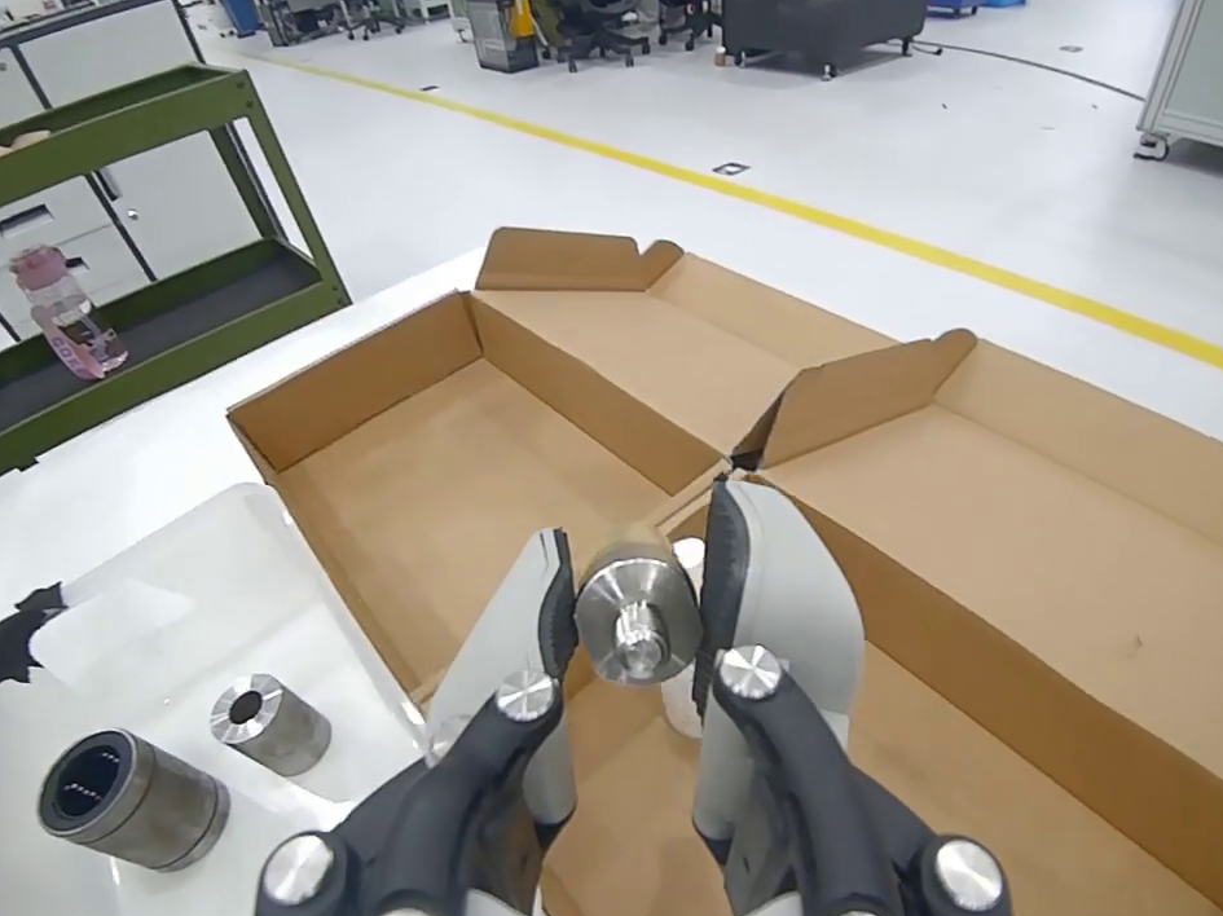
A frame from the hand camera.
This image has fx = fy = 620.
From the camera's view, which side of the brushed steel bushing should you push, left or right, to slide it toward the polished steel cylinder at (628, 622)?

Left.

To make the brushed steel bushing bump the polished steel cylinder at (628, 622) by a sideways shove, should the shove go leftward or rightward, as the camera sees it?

Rightward.

